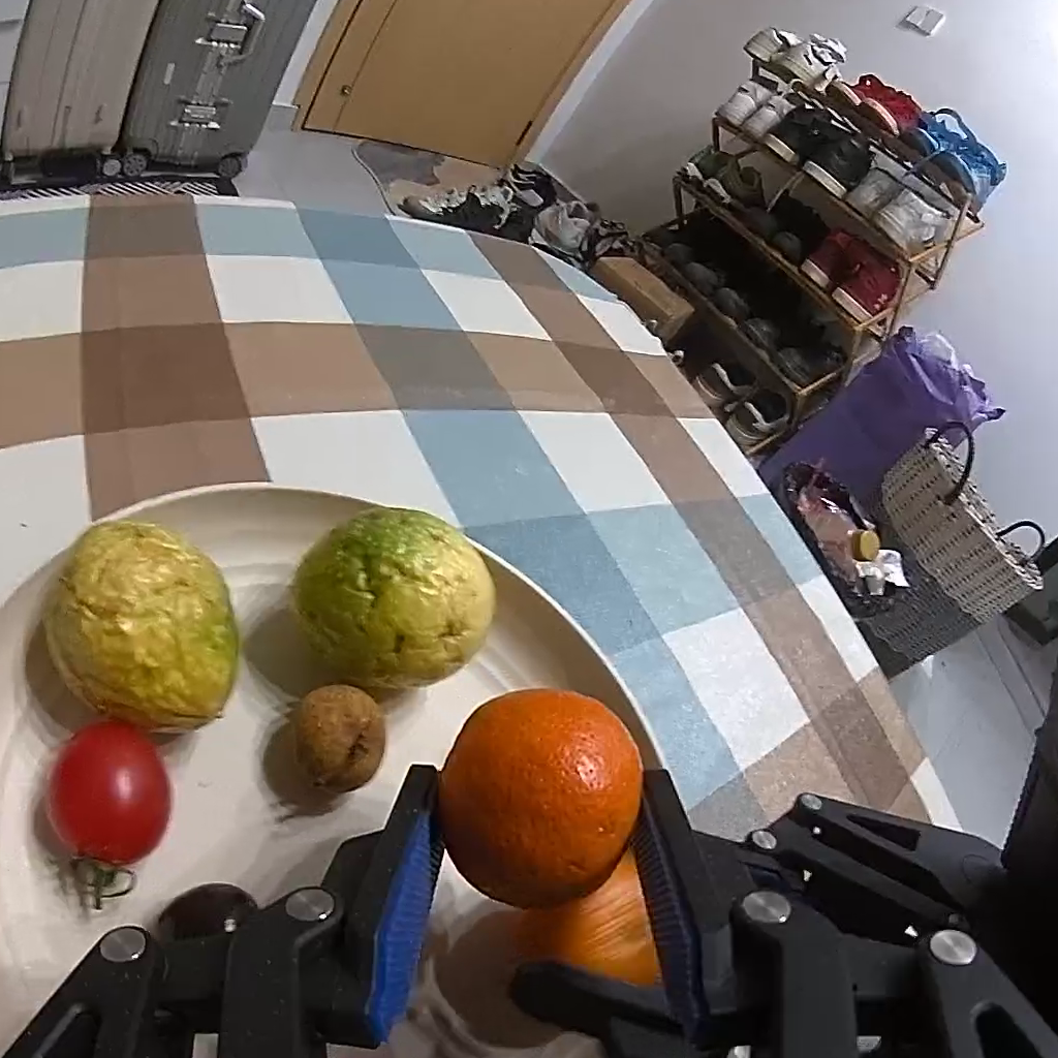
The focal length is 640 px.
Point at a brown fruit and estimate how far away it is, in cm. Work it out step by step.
Pixel: (338, 738)
Edge pixels: (327, 685), (353, 791)
Size in pixels = sqrt((353 - 327)^2 + (791 - 685)^2) = 109 px
Actual size: about 2.6 cm
Depth = focal length * actual size / size in pixels = 640 * 2.6 / 109 = 15.3 cm
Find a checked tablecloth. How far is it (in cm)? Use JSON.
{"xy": [142, 335], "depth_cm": 20.5}
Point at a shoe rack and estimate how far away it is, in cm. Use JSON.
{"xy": [823, 211], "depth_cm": 121.5}
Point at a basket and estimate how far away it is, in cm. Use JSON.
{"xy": [947, 562], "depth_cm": 90.4}
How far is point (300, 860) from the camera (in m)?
0.14
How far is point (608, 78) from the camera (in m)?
1.71
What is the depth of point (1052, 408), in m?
1.12
